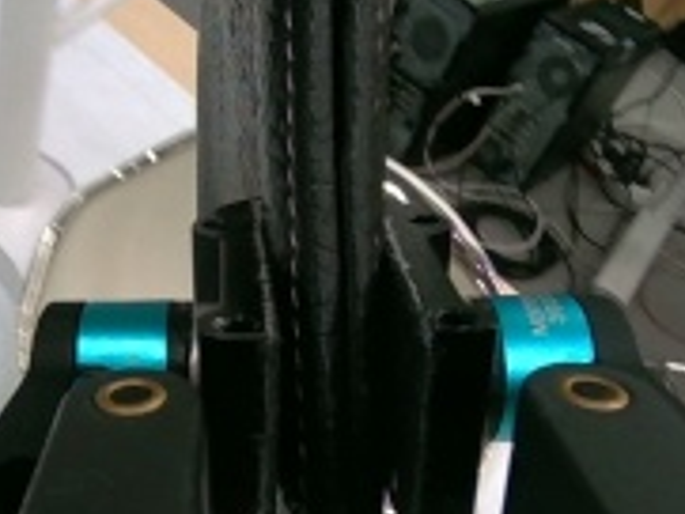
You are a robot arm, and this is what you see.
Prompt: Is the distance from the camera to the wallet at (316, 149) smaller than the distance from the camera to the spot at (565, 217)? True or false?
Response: true

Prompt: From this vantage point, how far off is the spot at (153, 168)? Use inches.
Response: 9.4 inches

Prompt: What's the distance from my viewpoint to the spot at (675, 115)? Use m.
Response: 2.184 metres

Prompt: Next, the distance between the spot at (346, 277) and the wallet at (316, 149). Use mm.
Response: 15 millimetres

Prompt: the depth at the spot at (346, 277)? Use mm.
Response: 94 millimetres

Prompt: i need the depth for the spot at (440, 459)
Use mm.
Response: 89 millimetres

